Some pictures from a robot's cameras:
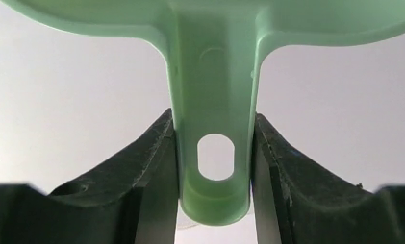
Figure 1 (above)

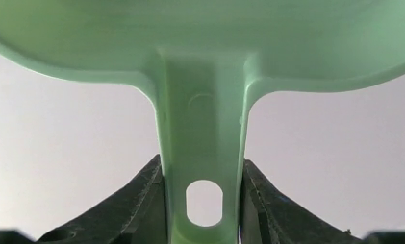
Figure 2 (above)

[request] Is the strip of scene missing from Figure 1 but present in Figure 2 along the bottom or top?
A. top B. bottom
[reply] A
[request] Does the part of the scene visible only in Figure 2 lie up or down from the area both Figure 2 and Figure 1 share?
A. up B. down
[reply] A
